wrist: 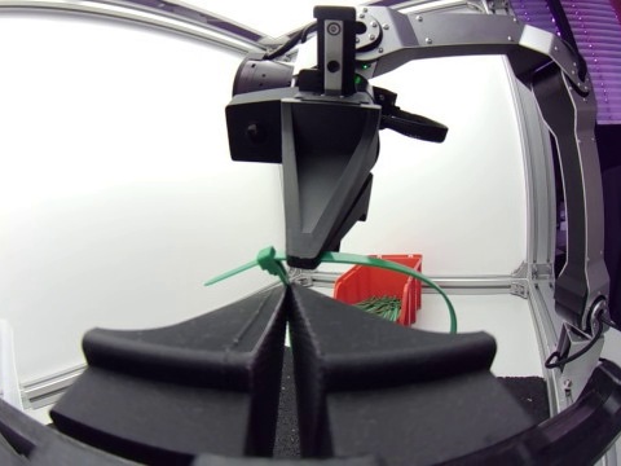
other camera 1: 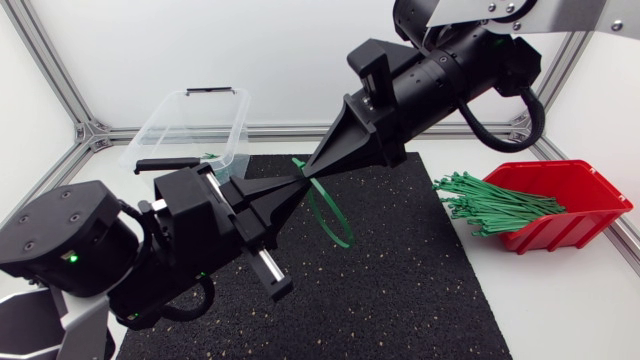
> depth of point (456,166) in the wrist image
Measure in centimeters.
67.4 cm
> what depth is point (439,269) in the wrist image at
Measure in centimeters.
74.4 cm
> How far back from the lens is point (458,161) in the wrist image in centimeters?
66.8 cm
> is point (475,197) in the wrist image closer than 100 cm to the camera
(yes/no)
Yes
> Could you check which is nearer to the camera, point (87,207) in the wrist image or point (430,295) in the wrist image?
Point (87,207) in the wrist image
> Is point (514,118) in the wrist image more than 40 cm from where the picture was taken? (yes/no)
Yes
